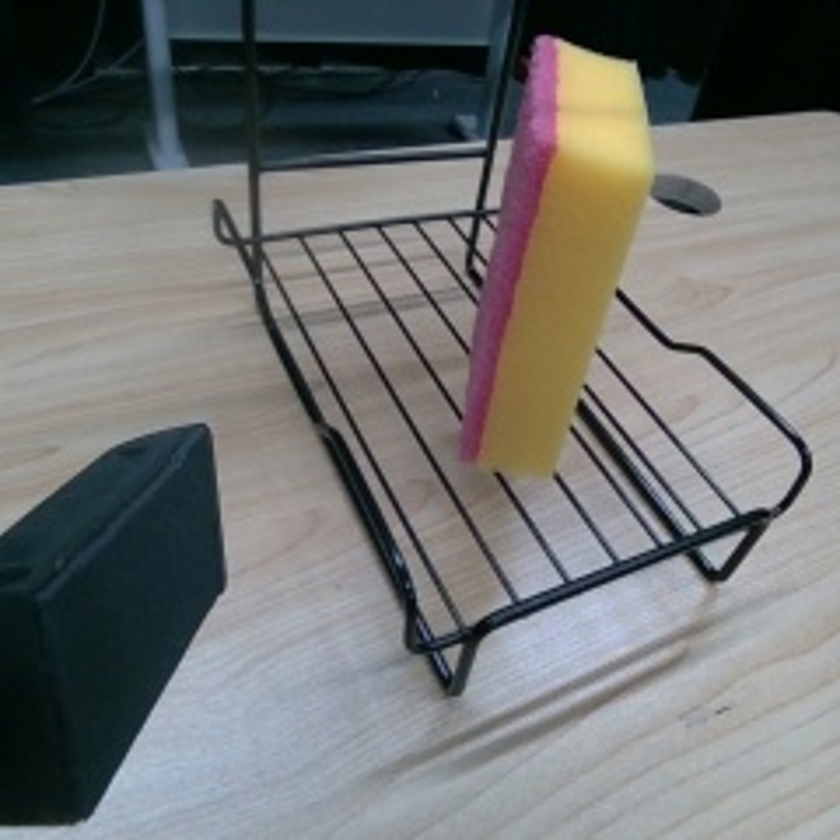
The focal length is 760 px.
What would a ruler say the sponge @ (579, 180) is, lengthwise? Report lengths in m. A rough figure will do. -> 0.12m
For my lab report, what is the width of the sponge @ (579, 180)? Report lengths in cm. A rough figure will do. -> 3cm
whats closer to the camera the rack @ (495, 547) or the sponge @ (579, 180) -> The sponge
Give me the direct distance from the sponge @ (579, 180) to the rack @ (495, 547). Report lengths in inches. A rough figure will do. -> 5in
